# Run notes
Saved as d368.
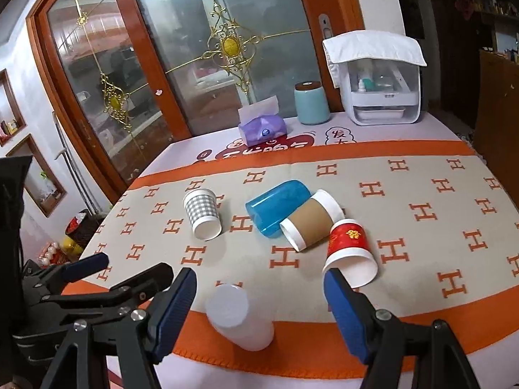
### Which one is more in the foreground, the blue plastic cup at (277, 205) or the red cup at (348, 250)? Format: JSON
{"answer": "red cup"}

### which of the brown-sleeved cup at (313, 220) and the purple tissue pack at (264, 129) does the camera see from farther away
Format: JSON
{"answer": "purple tissue pack"}

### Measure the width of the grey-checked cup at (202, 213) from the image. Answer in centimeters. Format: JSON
{"answer_cm": 5.7}

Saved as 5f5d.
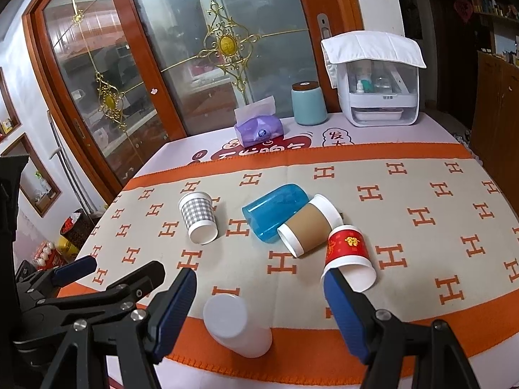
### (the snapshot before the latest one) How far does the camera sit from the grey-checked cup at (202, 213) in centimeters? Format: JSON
{"answer_cm": 38.2}

